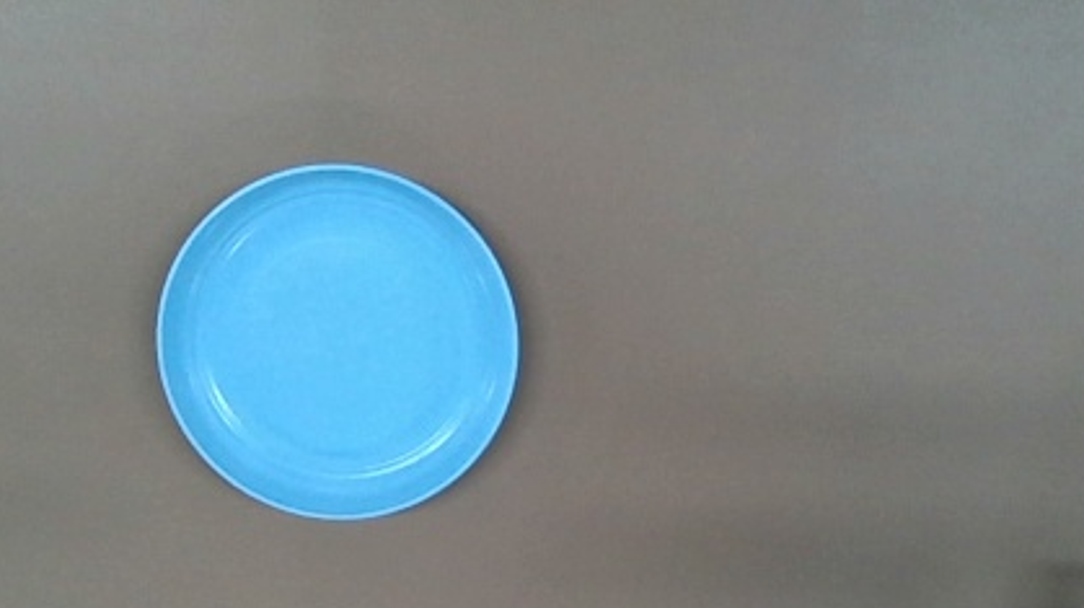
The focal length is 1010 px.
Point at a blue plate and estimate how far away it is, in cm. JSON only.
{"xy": [340, 340], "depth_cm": 56.5}
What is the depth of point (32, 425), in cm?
58.4
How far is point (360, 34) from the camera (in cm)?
53.3
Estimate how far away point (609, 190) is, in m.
0.548
